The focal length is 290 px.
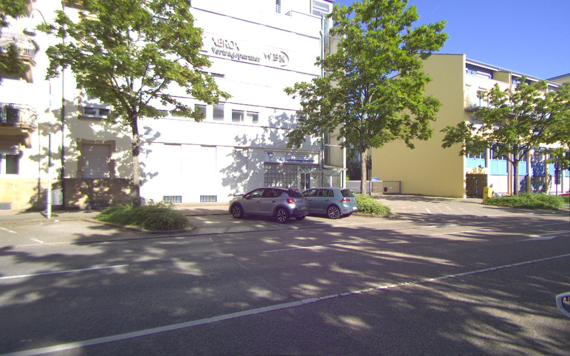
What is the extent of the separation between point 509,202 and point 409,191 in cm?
1374

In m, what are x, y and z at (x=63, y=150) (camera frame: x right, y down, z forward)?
(-12.35, -1.59, 16.18)

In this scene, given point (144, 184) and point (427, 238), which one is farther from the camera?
point (144, 184)

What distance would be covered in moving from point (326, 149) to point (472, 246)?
772 inches

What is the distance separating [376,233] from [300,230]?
2547mm

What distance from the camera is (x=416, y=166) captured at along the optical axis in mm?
35686

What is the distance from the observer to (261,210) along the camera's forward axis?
12884 millimetres

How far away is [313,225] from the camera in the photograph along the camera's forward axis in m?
11.6

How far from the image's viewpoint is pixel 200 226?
10904mm

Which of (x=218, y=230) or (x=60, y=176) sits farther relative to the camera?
(x=60, y=176)

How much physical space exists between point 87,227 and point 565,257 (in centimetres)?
1348

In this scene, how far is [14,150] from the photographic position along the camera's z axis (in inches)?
604

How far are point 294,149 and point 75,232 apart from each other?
613 inches

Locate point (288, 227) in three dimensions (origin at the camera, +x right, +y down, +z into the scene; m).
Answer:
(0.04, 1.71, 10.90)

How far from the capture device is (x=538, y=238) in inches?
327

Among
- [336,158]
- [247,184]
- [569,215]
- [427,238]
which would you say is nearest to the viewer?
[427,238]

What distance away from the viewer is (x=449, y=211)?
55.0 feet

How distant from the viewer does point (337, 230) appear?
1025cm

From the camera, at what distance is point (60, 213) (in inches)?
530

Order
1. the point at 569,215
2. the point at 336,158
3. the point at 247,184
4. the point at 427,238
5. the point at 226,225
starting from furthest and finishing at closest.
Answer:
the point at 336,158
the point at 247,184
the point at 569,215
the point at 226,225
the point at 427,238

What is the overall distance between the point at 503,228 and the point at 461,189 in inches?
892

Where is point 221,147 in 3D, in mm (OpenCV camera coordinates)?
(-4467, -2132, 19964)

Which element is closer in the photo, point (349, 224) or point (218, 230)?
point (218, 230)
